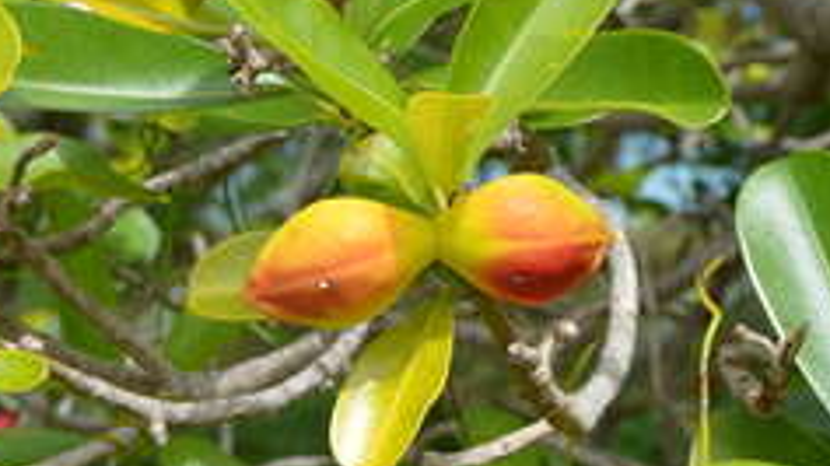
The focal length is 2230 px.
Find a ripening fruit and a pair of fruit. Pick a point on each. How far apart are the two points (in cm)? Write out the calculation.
Ripening fruit: at (337, 264), depth: about 50.2 cm
Pair of fruit: at (404, 247), depth: about 51.3 cm
Difference across the image: about 1.5 cm
Depth difference = 51.3 - 50.2 = 1.1 cm
Distance = sqrt(difference across the image^2 + depth difference^2) = sqrt(1.5^2 + 1.1^2) = 1.9 cm
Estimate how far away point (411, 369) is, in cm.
54.2
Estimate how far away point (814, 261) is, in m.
0.59
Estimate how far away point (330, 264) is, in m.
0.50
